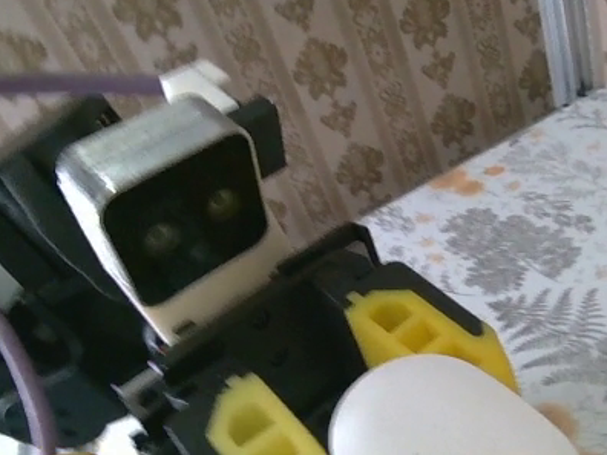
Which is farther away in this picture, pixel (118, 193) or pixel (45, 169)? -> Pixel (45, 169) is more distant.
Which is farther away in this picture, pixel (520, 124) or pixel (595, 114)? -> Pixel (520, 124) is more distant.
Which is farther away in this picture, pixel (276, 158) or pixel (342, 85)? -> Pixel (342, 85) is more distant.
